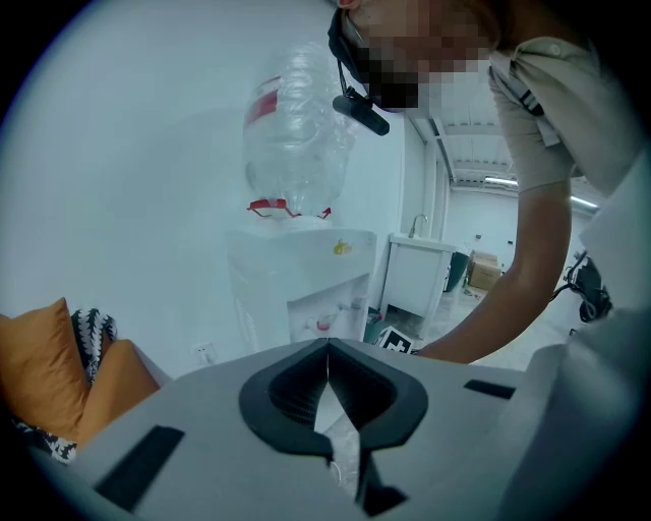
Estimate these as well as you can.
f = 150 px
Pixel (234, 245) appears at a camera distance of 29.9 cm.
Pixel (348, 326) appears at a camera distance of 39.0 cm.
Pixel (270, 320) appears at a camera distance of 22.3 cm.
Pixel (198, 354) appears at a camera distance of 43.6 cm.
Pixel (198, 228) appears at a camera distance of 38.8 cm.
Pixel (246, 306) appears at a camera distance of 31.3 cm.
